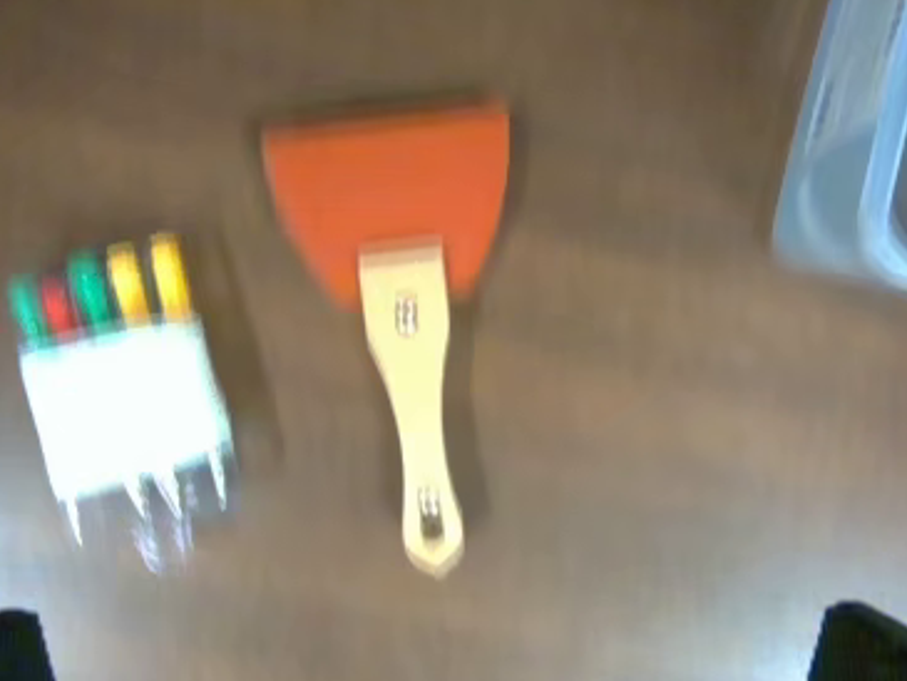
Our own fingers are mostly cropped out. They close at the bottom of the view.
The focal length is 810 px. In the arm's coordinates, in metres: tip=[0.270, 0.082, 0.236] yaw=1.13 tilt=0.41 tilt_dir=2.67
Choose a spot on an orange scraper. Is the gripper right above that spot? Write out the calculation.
Orange scraper: at (388, 185)
Where the gripper would land: (427, 422)
Offset right in the image ≈ -0.016 m
Offset up in the image ≈ 0.095 m
Image right, in the arm's axes = (cos(yaw), sin(yaw)) = (cos(1.13), sin(1.13)) = (0.427, 0.904)
Image up, in the arm's axes = (-sin(yaw), cos(yaw)) = (-0.904, 0.427)
Move = offset right × image right + offset up × image up = -0.016 × (0.427, 0.904) + 0.095 × (-0.904, 0.427) = (-0.093, 0.026) m
New position = tip + move = (0.270, 0.082) + (-0.093, 0.026) = (0.177, 0.108) m
Distance to move = √((-0.093)² + 0.026²) = 0.097 m
Lined up (within 0.02 m)? 0.097 ≥ 0.02, so no
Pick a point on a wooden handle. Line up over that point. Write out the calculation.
Wooden handle: at (398, 274)
Where the gripper would land: (427, 422)
Offset right in the image ≈ -0.013 m
Offset up in the image ≈ 0.059 m
Image right, in the arm's axes = (cos(yaw), sin(yaw)) = (cos(1.13), sin(1.13)) = (0.427, 0.904)
Image up, in the arm's axes = (-sin(yaw), cos(yaw)) = (-0.904, 0.427)
Move = offset right × image right + offset up × image up = -0.013 × (0.427, 0.904) + 0.059 × (-0.904, 0.427) = (-0.059, 0.013) m
New position = tip + move = (0.270, 0.082) + (-0.059, 0.013) = (0.211, 0.095) m
Distance to move = √((-0.059)² + 0.013²) = 0.060 m
Lined up already (within 0.02 m)? 0.060 ≥ 0.02, so no
